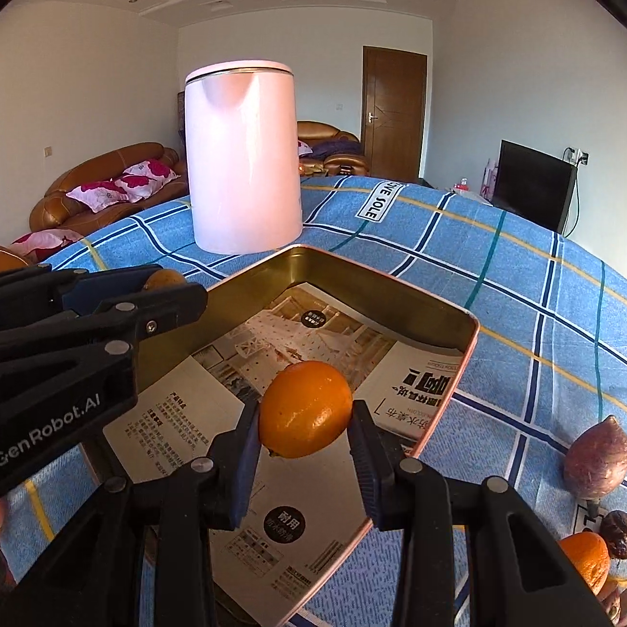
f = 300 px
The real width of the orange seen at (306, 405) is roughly 3.4 cm.
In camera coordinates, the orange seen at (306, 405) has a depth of 10.2 cm.
